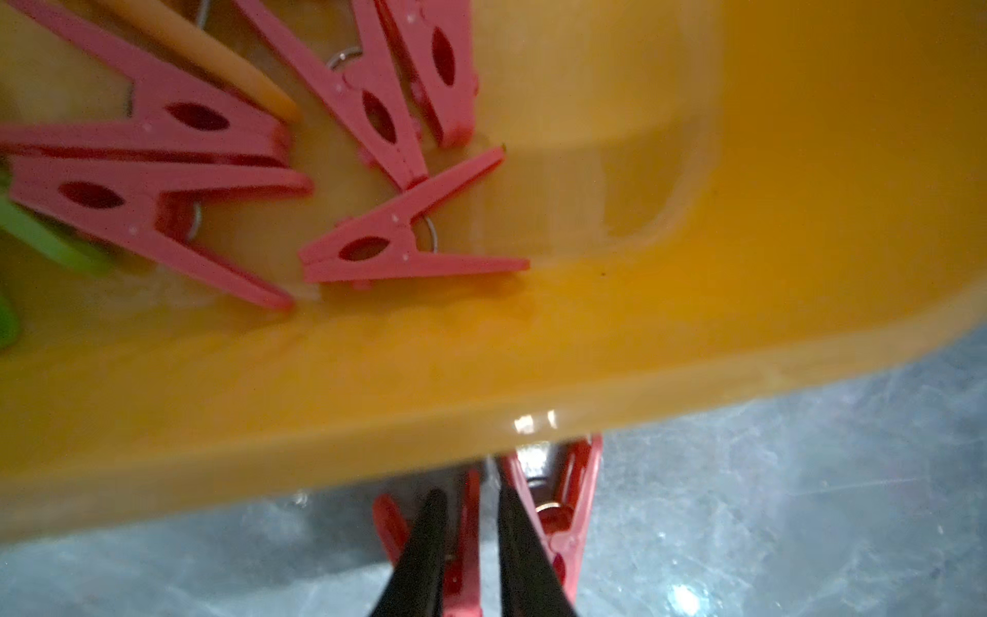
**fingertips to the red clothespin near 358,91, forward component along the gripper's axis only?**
1.2 inches or so.

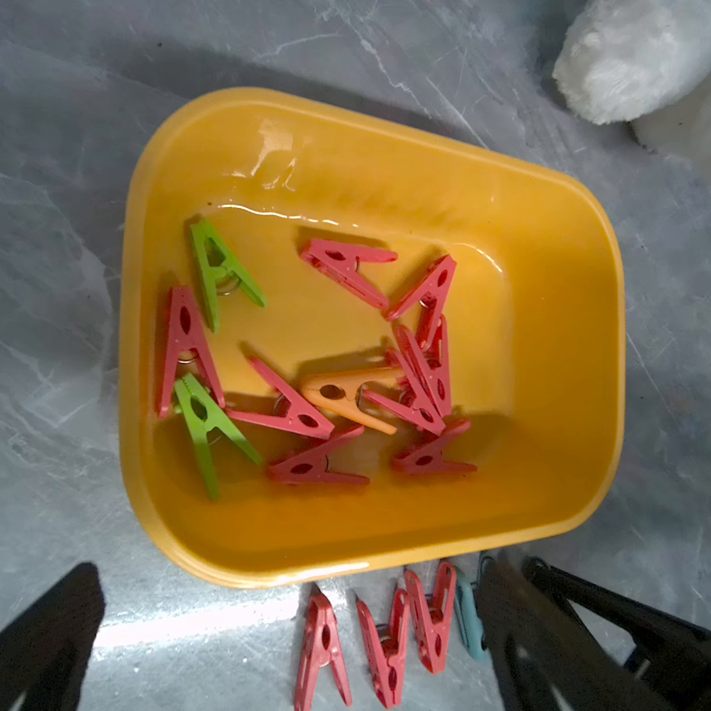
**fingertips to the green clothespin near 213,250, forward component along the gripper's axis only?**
5.3 inches or so.

